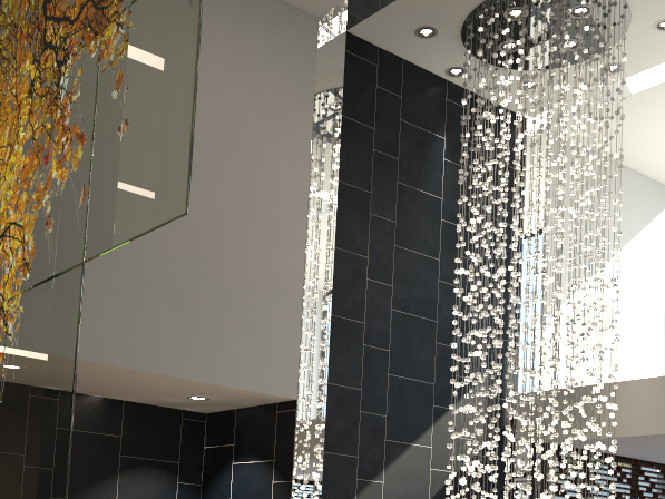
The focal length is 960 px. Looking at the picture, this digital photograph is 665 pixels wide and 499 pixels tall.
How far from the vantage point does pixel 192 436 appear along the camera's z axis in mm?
8227

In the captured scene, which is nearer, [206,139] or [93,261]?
[93,261]

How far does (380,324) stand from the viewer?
8.18 meters

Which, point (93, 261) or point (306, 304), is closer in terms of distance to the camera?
point (93, 261)

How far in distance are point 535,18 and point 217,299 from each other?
337 cm

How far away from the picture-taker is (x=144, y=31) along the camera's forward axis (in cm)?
222

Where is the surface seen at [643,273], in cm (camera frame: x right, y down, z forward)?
(334, 30, 1089)

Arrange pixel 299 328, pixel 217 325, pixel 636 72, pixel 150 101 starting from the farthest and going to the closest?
1. pixel 636 72
2. pixel 299 328
3. pixel 217 325
4. pixel 150 101

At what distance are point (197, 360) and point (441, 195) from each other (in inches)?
122

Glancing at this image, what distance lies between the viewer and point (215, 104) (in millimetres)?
7531

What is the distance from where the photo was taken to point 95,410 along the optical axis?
7679mm

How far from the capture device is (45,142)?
2.57m

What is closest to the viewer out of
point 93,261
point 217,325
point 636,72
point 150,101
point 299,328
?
point 150,101

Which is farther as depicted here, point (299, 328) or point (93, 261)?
point (299, 328)

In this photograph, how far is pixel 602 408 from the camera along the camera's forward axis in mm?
8786

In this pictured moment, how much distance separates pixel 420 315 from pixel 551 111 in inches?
75.0

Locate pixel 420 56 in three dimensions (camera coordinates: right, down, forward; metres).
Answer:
(0.74, -1.61, 8.96)

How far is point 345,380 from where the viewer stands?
780cm

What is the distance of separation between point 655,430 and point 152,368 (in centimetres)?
441

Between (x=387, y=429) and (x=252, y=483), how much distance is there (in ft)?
4.04

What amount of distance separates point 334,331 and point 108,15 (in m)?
5.60

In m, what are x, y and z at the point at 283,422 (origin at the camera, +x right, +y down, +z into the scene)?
(-0.38, 1.35, 7.50)

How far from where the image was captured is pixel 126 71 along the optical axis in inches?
88.6
